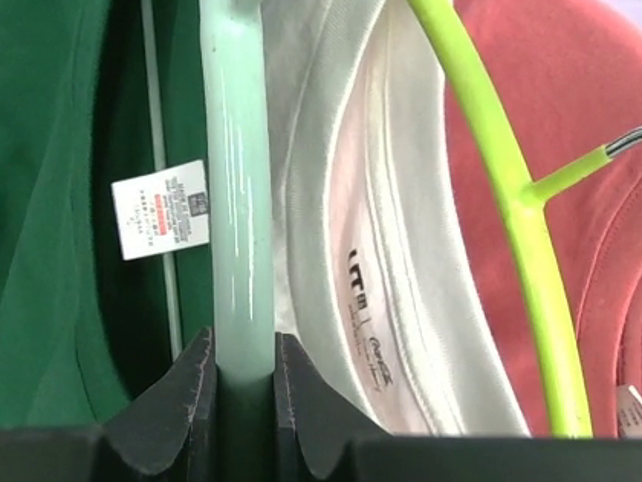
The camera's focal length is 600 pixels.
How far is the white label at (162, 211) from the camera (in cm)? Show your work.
Physical size ≈ 2.4 cm
Opposite edges: (156, 173), (170, 251)
Size in the image = √((170 − 156)² + (251 − 173)²) = 79 px
Distance from the camera = focal length × physical size / size in the image = 600 × 2.4 / 79 = 18.2 cm
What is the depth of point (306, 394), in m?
0.100
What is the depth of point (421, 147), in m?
0.187
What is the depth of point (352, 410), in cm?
9.3
